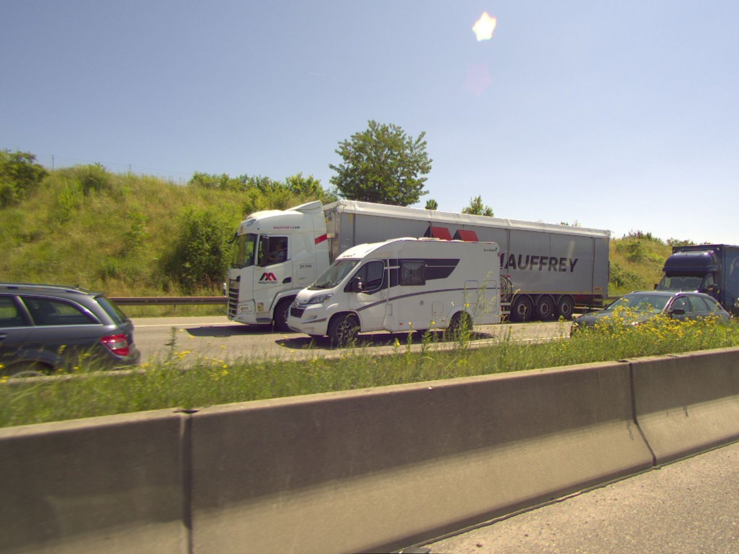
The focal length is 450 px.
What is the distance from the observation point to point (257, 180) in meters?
38.1

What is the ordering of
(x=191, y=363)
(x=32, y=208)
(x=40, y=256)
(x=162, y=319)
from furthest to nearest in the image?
1. (x=32, y=208)
2. (x=40, y=256)
3. (x=191, y=363)
4. (x=162, y=319)

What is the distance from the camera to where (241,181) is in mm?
38294

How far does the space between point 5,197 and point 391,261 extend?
80.3 ft

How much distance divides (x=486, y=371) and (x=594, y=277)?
19.7 meters

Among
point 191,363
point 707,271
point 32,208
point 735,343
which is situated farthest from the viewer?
point 32,208

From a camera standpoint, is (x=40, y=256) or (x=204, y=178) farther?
(x=204, y=178)

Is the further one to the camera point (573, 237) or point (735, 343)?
point (573, 237)

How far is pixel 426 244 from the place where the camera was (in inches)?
469

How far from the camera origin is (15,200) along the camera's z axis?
25271mm

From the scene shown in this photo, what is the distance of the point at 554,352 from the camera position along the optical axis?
12.7 feet

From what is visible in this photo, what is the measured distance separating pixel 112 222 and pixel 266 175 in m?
15.0

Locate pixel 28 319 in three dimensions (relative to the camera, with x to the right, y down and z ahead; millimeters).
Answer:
(-4598, 553, 6490)

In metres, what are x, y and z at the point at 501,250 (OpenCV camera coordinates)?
(3.84, -0.74, 12.99)

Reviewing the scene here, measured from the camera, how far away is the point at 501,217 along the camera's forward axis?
57.6 feet

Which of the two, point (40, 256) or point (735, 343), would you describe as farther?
point (40, 256)

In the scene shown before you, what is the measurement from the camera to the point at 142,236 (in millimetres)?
25641

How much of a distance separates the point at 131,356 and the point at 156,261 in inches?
878

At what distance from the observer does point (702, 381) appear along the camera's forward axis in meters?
4.33

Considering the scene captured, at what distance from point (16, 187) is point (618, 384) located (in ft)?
100

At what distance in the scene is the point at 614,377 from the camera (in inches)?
146

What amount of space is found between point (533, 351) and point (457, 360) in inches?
26.6

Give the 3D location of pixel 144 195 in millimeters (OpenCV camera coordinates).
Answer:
(-13956, -4900, 29450)
